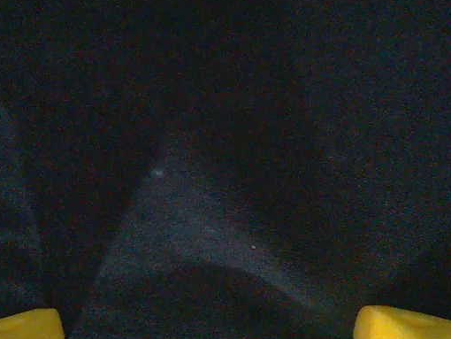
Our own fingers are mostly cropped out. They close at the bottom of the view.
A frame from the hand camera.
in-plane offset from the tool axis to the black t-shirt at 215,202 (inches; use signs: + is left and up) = (0.0, 1.5)
